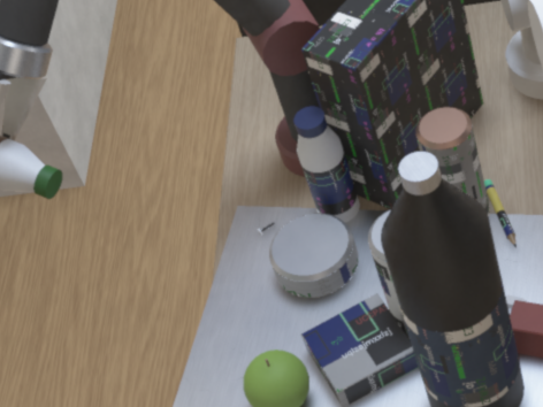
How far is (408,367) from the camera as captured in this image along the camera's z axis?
1.398 m

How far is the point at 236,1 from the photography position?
1416 millimetres

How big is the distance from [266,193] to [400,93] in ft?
0.688

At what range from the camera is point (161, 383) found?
2.585 meters

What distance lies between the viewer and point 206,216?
2.809 metres

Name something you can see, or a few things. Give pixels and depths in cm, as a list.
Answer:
- box [360, 350]: 140.1 cm

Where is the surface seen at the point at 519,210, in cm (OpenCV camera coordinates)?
(24.6, 0.7, 149.8)

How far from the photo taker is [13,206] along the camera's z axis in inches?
116.13

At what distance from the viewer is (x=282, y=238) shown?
1503 mm

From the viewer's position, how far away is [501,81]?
5.314ft

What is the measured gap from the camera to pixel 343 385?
138.0 cm

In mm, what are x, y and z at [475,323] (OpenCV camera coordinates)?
(166, 98, 1231)
